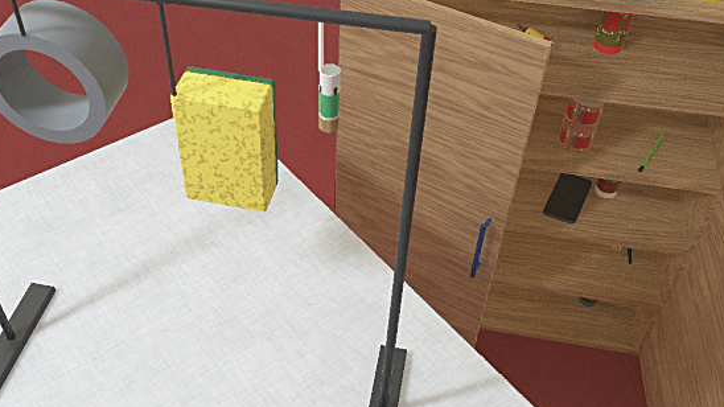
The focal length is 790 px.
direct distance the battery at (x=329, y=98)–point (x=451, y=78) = 83.5 centimeters
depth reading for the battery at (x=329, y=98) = 54.9 centimeters
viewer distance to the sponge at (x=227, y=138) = 59.7 centimeters
